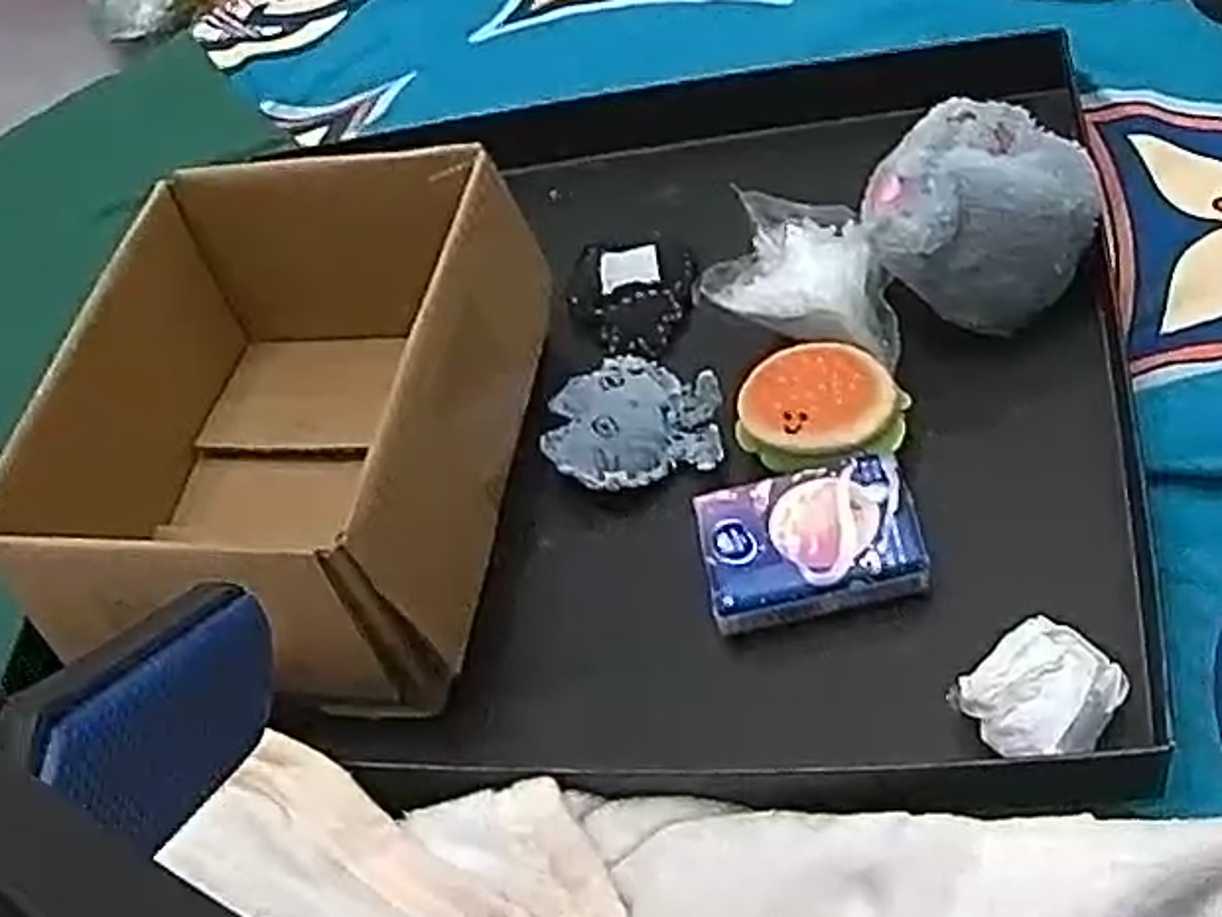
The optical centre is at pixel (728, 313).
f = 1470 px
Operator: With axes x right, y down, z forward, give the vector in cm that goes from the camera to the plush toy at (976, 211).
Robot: 8.5, -1.0, 52.1
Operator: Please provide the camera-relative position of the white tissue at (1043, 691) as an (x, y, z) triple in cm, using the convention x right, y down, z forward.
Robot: 9.1, 13.4, 41.8
